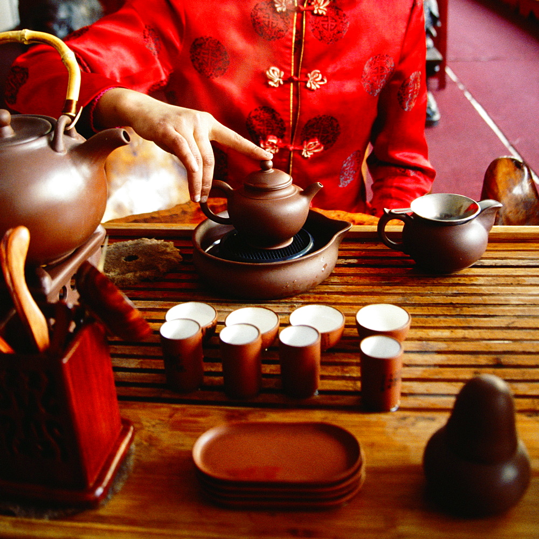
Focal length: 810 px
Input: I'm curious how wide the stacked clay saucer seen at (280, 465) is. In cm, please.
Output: Around 6.0cm, I'd say.
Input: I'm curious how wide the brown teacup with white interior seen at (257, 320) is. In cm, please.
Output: Around 4.4cm, I'd say.
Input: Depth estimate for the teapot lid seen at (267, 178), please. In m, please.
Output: Somewhere near 0.774m.
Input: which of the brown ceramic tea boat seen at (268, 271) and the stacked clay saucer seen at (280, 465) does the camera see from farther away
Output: The brown ceramic tea boat, it's more distant.
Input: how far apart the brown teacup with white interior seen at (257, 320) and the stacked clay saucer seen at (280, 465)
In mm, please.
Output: Close to 160mm.
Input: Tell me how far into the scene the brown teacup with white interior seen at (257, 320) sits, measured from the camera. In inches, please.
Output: Its depth is about 27.9in.
